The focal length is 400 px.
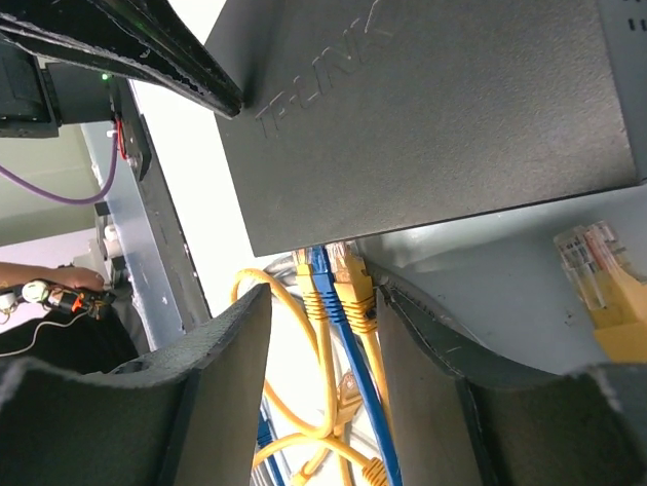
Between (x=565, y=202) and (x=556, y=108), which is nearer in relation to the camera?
(x=556, y=108)

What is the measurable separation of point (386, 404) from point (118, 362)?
935 millimetres

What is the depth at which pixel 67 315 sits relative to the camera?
0.93 metres

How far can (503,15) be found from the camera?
77mm

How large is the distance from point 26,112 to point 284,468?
1.320 ft

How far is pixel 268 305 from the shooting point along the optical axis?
0.443 feet

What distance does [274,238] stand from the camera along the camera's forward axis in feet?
0.58

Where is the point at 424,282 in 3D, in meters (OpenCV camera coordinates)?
(0.036, 0.014, 0.141)

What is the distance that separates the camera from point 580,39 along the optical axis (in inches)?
2.63

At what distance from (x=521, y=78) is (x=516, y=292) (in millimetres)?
60

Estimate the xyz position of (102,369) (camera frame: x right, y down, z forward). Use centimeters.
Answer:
(-49.8, 28.4, 89.8)

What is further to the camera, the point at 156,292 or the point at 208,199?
the point at 156,292

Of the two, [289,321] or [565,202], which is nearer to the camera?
[565,202]

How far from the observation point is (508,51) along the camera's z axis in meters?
0.08

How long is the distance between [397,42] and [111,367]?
1.01m

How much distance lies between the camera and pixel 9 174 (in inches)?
17.21

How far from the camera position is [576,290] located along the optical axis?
0.10 metres

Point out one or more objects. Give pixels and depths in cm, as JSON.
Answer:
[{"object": "free yellow plug", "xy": [601, 275], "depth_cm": 9.1}]
